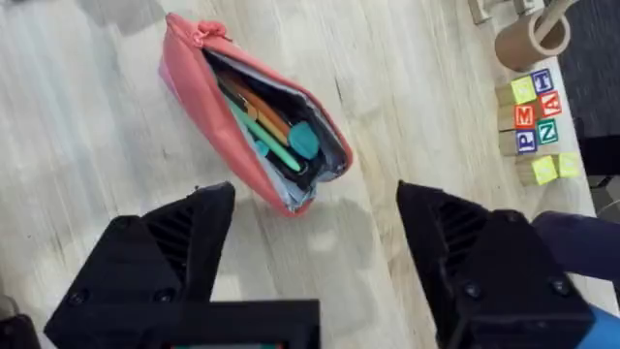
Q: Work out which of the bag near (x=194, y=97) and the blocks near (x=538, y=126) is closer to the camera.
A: the bag
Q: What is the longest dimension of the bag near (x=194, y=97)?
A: about 21 centimetres
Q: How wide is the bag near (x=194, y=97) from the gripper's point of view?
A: about 9 centimetres
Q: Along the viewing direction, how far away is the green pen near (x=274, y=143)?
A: about 37 centimetres
